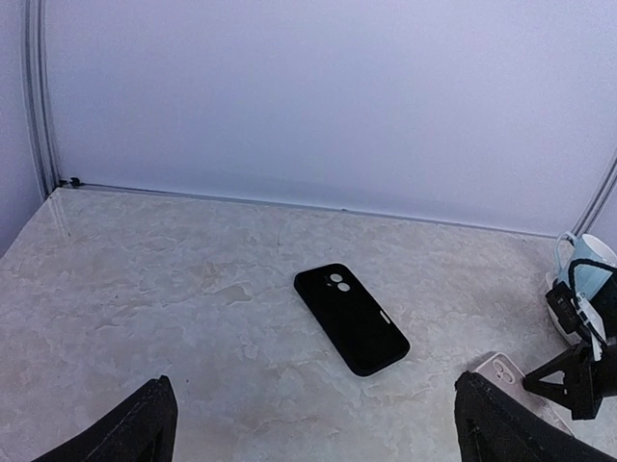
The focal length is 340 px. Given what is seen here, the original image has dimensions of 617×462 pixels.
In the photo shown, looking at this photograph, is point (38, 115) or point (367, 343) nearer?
point (367, 343)

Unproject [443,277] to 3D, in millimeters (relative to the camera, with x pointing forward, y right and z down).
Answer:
(476, 199, 68)

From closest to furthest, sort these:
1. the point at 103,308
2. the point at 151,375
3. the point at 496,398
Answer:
the point at 496,398 → the point at 151,375 → the point at 103,308

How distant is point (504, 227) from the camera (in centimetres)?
66.8

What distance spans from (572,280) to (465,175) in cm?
32.6

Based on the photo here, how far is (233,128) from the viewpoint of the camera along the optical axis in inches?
19.39

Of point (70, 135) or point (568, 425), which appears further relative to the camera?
point (70, 135)

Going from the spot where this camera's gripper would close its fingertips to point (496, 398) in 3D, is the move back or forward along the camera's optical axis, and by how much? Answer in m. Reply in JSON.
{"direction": "back", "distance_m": 0.024}

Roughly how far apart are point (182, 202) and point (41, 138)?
28.2 cm

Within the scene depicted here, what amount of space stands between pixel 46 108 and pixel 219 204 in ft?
1.134

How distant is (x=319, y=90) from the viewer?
469 millimetres

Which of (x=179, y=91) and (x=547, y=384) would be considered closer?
(x=547, y=384)

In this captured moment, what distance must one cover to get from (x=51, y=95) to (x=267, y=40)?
36.3 centimetres

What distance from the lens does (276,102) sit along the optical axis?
0.474 meters

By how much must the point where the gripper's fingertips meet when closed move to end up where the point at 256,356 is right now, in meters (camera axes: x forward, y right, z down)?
(0.225, -0.053, 0.073)

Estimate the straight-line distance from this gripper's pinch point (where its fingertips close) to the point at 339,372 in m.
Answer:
0.247

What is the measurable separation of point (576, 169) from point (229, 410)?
798mm

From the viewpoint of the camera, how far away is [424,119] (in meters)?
0.509

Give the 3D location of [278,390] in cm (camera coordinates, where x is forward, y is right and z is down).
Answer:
(29.3, -2.9, 14.8)

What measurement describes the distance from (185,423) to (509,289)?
1.627 feet

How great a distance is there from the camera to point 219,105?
468 millimetres

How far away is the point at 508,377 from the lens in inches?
13.37

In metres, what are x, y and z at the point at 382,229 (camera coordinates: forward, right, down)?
(0.545, 0.118, -0.004)

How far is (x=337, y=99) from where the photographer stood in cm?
48.0

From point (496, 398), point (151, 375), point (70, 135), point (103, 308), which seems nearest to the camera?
point (496, 398)

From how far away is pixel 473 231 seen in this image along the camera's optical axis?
60.7cm

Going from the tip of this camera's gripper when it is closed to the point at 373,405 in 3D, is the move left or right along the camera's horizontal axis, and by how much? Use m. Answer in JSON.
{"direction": "right", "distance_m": 0.061}
